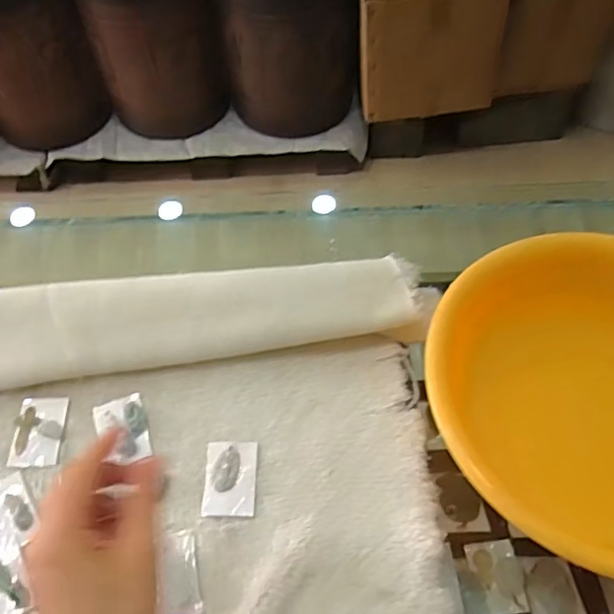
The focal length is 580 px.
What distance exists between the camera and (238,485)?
49.0cm

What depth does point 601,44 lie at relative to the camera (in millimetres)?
1622

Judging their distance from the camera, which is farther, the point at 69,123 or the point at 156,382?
the point at 69,123

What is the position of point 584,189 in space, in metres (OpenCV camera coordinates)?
(0.925, -0.393, 1.929)

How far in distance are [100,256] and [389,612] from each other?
1.936ft

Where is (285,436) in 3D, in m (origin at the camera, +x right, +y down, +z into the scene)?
(-0.019, 0.115, 0.513)

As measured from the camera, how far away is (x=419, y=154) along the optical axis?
1893 millimetres

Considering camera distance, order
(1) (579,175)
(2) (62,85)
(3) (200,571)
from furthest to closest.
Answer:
1. (1) (579,175)
2. (2) (62,85)
3. (3) (200,571)

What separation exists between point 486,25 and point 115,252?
1137mm

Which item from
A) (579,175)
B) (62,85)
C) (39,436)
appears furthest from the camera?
(579,175)

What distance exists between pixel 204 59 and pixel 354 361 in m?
1.493

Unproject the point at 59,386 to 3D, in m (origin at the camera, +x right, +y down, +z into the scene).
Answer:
(-0.232, 0.075, 0.544)

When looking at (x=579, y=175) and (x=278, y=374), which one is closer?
(x=278, y=374)

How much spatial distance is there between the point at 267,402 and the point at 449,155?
1575mm

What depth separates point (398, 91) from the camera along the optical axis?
161.3 centimetres

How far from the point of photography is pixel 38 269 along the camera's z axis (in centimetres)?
79.6

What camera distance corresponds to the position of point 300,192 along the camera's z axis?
76.01 inches

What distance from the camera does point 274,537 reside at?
1.522 ft

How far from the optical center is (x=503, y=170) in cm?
195.3

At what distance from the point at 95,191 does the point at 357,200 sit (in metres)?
0.892

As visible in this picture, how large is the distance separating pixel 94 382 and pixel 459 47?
4.386 ft

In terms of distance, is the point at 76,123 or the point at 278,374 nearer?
the point at 278,374

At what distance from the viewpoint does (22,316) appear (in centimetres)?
55.0
